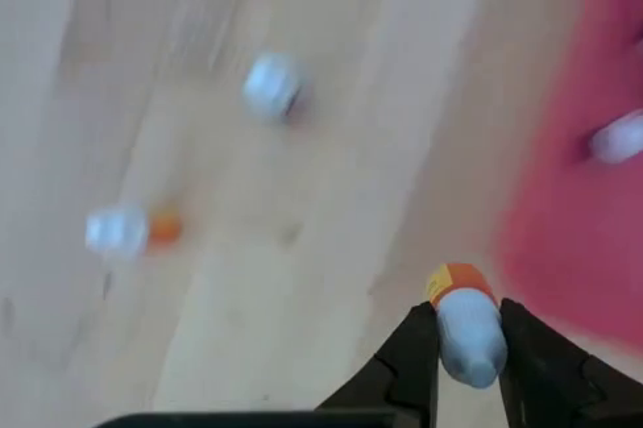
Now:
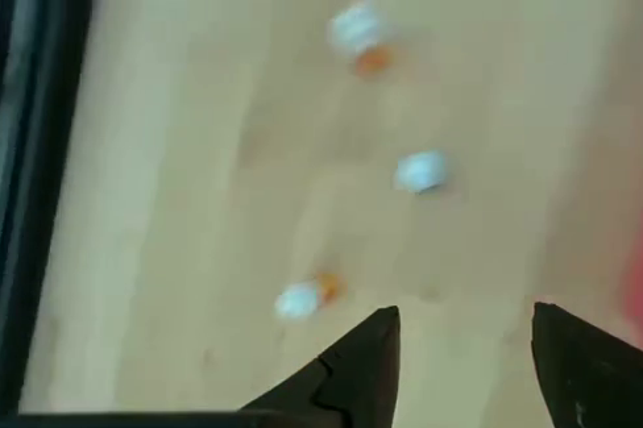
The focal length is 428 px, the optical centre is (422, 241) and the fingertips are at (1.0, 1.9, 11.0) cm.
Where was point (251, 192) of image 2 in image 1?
[70, 102]
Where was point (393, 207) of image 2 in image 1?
[246, 130]
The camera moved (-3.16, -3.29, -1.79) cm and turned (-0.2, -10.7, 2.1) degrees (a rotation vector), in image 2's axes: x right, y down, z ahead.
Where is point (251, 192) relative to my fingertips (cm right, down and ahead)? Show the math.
Match in image 1: (70, 102)
Lens distortion: small
Without the rotation = (70, 102) rotated by (0.2, 10.7, -2.1) degrees = (183, 127)
Parallax in x = 183 - 251 = -68 px
Pixels from centre = 183 - 422 = -239 px
Depth = (focal length * move right - pixels from centre * move ahead) / parallax = (428 * (-3.16) - (-239) * (-1.79)) / (-68) = (-1352.48 - 427.81) / (-68) = -1780.29 / (-68) = 26.2 cm
Right of the camera = (x - centre x) * depth / focal length = (251 - 422) * 26.2 / 428 = -10.5 cm
Down from the camera = (y - centre y) * depth / focal length = (192 - 241) * 26.2 / 428 = -3.0 cm
From the fingertips = (right, down, depth) - fingertips = (-10.5, -3.0, 26.2) - (1.0, 1.9, 11.0) = (-11.5, -4.9, 15.2) cm
If I closed now, would that point be between the fingertips? no
